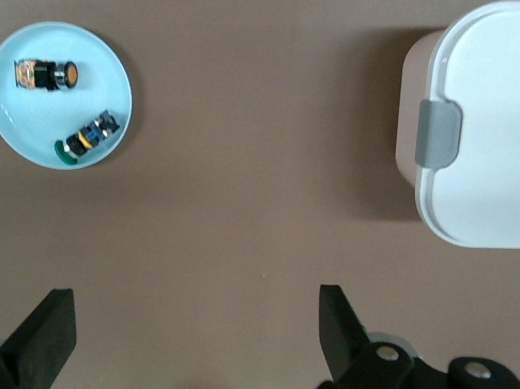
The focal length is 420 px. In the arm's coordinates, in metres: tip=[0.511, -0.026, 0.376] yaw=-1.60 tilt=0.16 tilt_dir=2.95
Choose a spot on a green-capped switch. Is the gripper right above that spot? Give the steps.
Green-capped switch: at (88, 140)
Spot straight below the gripper: (225, 114)
Gap right in the picture ~ -0.167 m
Gap up in the picture ~ -0.021 m
Picture right, in the arm's axes = (cos(yaw), sin(yaw)) = (cos(-1.60), sin(-1.60)) = (-0.029, -1.000)
Picture up, in the arm's axes = (-sin(yaw), cos(yaw)) = (1.000, -0.029)
Move = gap right * picture right + gap up * picture up = -0.167 * (-0.029, -1.000) + (-0.021) * (1.000, -0.029) = (-0.016, 0.168) m
Target = tip + move = (0.511, -0.026) + (-0.016, 0.168) = (0.495, 0.142) m
Distance to move = sqrt((-0.016)**2 + 0.168**2) = 0.169 m
Lined up (within 0.02 m)? 0.169 >= 0.02, so no
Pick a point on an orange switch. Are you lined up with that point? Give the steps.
Orange switch: at (48, 74)
Spot straight below the gripper: (225, 114)
Gap right in the picture ~ -0.210 m
Gap up in the picture ~ 0.060 m
Picture right, in the arm's axes = (cos(yaw), sin(yaw)) = (cos(-1.60), sin(-1.60)) = (-0.029, -1.000)
Picture up, in the arm's axes = (-sin(yaw), cos(yaw)) = (1.000, -0.029)
Move = gap right * picture right + gap up * picture up = -0.210 * (-0.029, -1.000) + 0.060 * (1.000, -0.029) = (0.066, 0.208) m
Target = tip + move = (0.511, -0.026) + (0.066, 0.208) = (0.577, 0.182) m
Distance to move = sqrt(0.066**2 + 0.208**2) = 0.218 m
Lined up (within 0.02 m)? 0.218 >= 0.02, so no
